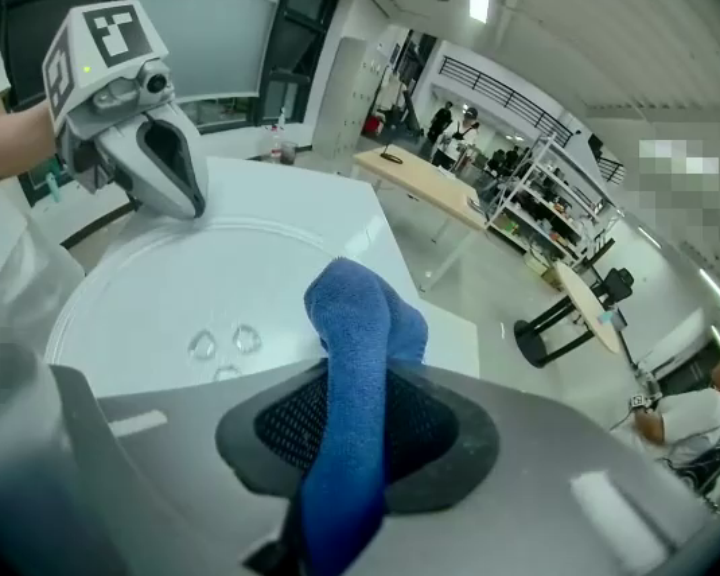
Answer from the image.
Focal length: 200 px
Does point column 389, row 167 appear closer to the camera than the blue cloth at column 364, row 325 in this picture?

no

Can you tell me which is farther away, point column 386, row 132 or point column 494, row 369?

point column 386, row 132

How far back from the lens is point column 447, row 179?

approximately 1.50 metres

